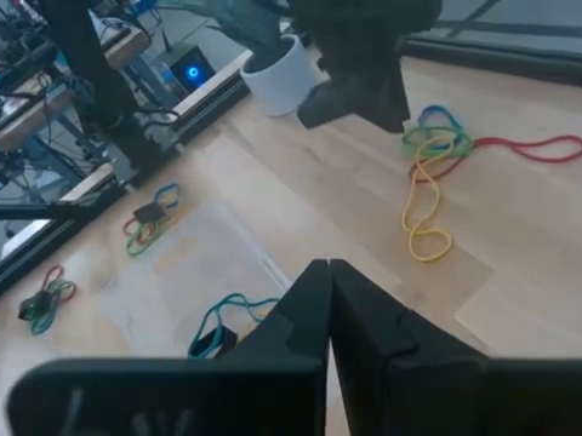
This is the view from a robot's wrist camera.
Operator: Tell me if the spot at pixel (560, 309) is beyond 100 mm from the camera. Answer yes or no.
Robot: yes
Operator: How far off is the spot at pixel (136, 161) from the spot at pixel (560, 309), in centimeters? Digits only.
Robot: 61.1
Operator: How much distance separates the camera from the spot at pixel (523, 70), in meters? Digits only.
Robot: 0.395
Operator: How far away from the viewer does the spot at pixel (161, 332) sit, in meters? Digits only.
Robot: 0.405
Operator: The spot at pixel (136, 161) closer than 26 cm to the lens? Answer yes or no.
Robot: no
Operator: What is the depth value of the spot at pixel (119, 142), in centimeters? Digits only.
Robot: 64.2
